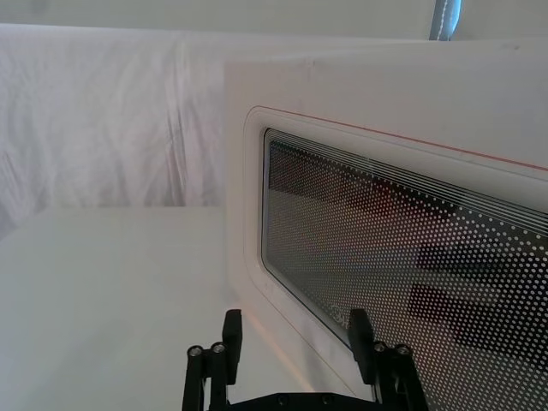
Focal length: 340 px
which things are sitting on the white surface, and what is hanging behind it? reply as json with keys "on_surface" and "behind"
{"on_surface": ["white microwave"], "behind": ["white cloth"]}
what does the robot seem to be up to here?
probably reaching toward a microwave
The point at [128, 84] is how far from the camera? [millimeters] Just the number.
607
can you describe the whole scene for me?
a black two-fingered gripper is at the bottom of the view, close to a white appliance that looks like a microwave with a dark dotted window and a thin red line around part of it. it's on a plain white surface, with a wrinkled white cloth hanging behind.
What's the distance to the backdrop at [112, 120] from the camera position? [millimeters] Just the number.
625
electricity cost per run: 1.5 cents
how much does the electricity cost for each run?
1.5 cents
